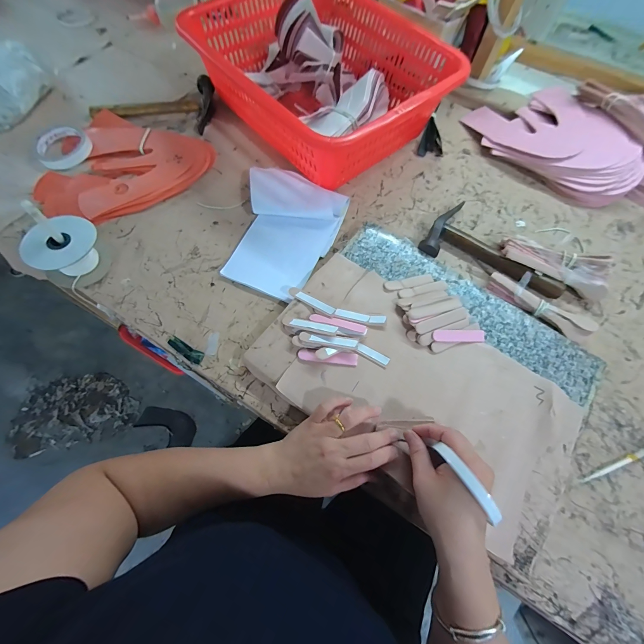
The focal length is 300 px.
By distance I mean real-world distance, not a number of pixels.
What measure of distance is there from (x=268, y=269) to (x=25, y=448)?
1.10 m

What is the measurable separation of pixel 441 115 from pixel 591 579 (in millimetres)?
778

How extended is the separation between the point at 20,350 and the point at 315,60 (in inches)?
51.37

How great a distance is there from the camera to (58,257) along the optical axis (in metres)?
0.40

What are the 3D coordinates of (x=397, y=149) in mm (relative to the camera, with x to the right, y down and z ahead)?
(144, -330, 572)

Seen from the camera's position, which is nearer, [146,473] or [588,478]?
[146,473]

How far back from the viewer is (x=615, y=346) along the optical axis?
0.44 meters

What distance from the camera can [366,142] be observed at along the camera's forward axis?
1.494 ft

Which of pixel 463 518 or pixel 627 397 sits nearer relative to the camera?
pixel 463 518

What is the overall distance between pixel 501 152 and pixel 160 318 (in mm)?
665

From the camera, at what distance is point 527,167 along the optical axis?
558 mm

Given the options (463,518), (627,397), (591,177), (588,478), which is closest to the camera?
(463,518)

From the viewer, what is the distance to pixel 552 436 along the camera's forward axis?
1.192 ft

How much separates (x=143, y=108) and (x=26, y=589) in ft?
2.29

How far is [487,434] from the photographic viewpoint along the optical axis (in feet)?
1.20

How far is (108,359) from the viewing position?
1110 mm

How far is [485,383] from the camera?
391 mm

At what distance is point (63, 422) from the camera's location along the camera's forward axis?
1.01 m

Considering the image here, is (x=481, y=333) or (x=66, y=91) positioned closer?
(x=481, y=333)

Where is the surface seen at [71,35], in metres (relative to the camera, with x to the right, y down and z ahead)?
(-0.534, -0.611, 0.640)

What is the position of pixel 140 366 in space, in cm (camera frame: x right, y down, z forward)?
(-66.9, 16.2, 110.4)

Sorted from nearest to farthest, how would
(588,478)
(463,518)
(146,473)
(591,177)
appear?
(463,518)
(146,473)
(588,478)
(591,177)

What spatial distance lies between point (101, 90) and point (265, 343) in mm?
685
